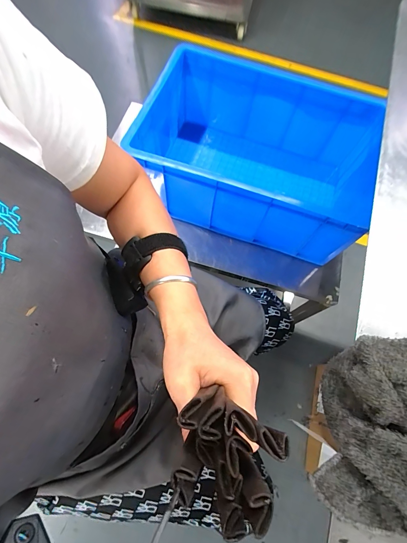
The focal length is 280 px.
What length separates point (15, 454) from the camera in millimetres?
171

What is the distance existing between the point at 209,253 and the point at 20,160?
1.885ft

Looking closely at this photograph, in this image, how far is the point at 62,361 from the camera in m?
0.19

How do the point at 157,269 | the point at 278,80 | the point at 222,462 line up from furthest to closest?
the point at 278,80 → the point at 157,269 → the point at 222,462

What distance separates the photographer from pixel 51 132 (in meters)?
0.21

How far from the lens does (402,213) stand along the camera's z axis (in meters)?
0.31

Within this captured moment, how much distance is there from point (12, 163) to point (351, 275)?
1.39 metres

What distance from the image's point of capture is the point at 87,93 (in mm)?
246

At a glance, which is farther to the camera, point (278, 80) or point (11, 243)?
point (278, 80)

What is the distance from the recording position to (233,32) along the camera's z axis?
185.0 cm

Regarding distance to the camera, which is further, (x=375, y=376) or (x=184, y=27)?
(x=184, y=27)

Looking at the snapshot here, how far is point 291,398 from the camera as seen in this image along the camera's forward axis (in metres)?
1.08

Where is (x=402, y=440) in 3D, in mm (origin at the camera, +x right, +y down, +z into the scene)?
(141, 120, 197)

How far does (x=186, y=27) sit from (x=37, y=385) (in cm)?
259.2

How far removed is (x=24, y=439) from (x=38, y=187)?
15.9 cm

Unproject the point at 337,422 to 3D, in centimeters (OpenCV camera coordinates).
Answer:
(10.5, 11.8, 21.7)

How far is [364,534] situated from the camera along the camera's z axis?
196 millimetres

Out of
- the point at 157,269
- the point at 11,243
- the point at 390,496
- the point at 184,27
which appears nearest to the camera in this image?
the point at 11,243

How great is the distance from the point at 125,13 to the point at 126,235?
8.378 ft

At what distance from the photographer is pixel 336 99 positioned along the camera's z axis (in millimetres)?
690

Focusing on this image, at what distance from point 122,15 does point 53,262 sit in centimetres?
269.1

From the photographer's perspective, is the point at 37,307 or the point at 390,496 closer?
the point at 37,307

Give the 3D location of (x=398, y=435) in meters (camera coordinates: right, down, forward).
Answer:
(0.141, 0.118, 0.201)
